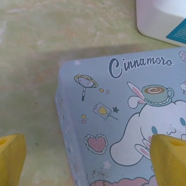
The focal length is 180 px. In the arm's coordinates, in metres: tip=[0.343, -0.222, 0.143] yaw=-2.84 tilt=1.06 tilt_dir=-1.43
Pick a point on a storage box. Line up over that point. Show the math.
Storage box: pixel (150, 102)
Spot straight below the gripper: (57, 157)
Error right in the picture ≈ 0.078 m
Error up in the picture ≈ 0.044 m
Picture right, in the arm's axes = (cos(yaw), sin(yaw)) = (cos(-2.84), sin(-2.84)) = (-0.955, -0.297)
Picture up, in the arm's axes = (-sin(yaw), cos(yaw)) = (0.297, -0.955)
Move = error right × picture right + error up × picture up = 0.078 × (-0.955, -0.297) + 0.044 × (0.297, -0.955) = (-0.061, -0.065) m
Goal = tip + move = (0.343, -0.222) + (-0.061, -0.065) = (0.282, -0.287) m
Length of the move = √((-0.061)² + (-0.065)²) = 0.089 m
Lined up before the move (within 0.02 m)? 0.089 ≥ 0.02, so no
